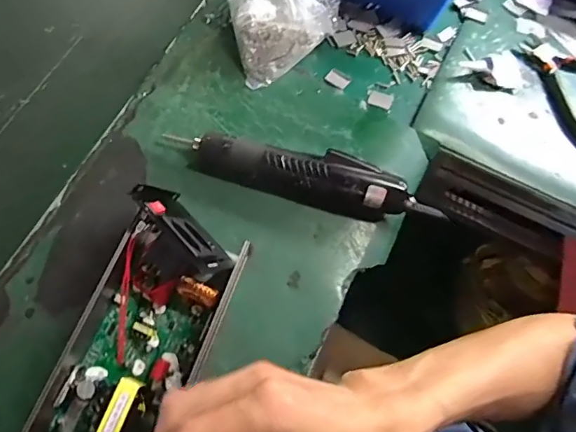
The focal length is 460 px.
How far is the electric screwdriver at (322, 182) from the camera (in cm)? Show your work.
Edge pixels: (163, 134), (448, 220)
Actual span across the line of sight ≈ 29.2 cm
Apparent span = sqrt((448 - 163)^2 + (220 - 134)^2) = 298 px
Distance = focal length * actual span / apparent span = 460 * 29.2 / 298 = 45.1 cm
